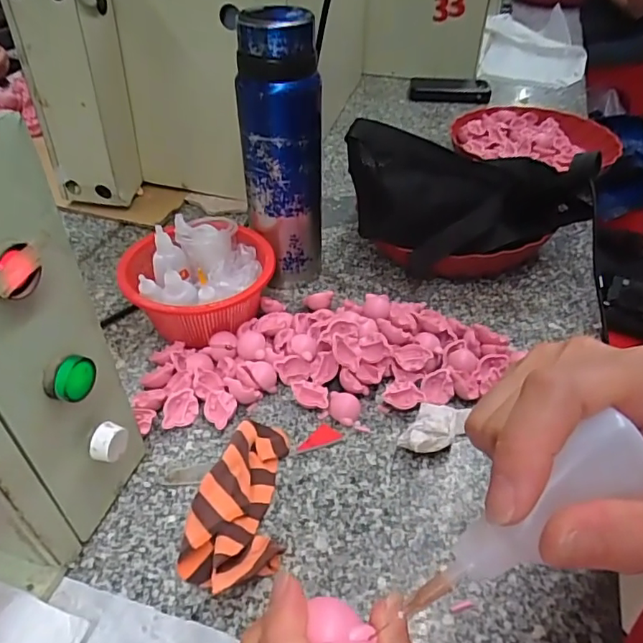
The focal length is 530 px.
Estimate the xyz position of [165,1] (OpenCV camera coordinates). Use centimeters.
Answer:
(-17.5, -36.0, 60.0)

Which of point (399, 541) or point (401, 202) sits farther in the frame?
point (401, 202)

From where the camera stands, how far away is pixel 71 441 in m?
0.35

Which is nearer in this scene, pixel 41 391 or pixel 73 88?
pixel 41 391

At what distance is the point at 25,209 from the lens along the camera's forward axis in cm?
27.4

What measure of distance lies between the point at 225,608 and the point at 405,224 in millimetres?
393

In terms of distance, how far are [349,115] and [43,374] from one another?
85.2cm

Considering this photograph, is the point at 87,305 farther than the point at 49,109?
No

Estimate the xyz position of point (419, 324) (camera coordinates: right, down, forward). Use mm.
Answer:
(96, 3, 522)

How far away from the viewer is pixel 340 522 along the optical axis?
0.40 m

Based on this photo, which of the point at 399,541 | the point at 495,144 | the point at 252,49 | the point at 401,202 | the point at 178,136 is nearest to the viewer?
the point at 399,541

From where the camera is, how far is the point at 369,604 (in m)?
0.36

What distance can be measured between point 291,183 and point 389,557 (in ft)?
1.14

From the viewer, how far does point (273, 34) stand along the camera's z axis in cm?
44.7

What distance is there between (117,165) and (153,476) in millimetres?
455

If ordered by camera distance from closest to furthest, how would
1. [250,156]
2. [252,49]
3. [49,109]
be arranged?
[252,49], [250,156], [49,109]

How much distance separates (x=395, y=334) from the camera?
1.657 feet

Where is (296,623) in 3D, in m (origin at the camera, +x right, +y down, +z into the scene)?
(-0.008, 0.094, 0.167)

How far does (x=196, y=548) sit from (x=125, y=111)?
0.54m

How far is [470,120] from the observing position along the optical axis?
2.838 feet

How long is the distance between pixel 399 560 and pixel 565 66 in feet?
4.03

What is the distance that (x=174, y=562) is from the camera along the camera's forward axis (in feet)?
1.25

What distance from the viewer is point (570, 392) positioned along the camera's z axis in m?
0.16
